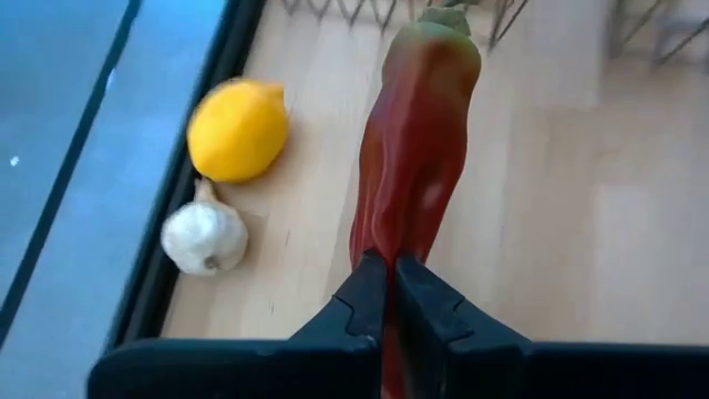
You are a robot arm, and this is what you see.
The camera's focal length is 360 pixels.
Question: I want the depth gap: how far behind the red chili at pixel <415, 166> is the spot at <319, 248> (centimeters)? No need to be exact.
Answer: 11

Question: Depth of the spot at <359, 99> from the viewer (centimeters)? No need to be exact.
Answer: 24

Question: Estimate the camera's range to the spot at <421, 108>. In centimeters, please. No need to be exact.
Answer: 10

Question: Estimate the distance between the camera and the spot at <178, 222>. In centimeters, please. No need to be exact.
Answer: 19

Question: camera to the spot at <571, 88> distance pls
In centimeters, please. No need to be exact.
Answer: 22

Question: what is distance between the spot at <537, 160> and the red chili at pixel <415, 166>
In centimeters, please. No need to be exact.
Answer: 14

Question: Work out how far the spot at <635, 165> is from the camera's viewpoint. In centimeters, please. No need to be exact.
Answer: 20

Question: Measure the spot at <319, 248> to the spot at <635, 165>, straight line. In centimeters, please. No need to be exact.
Answer: 18

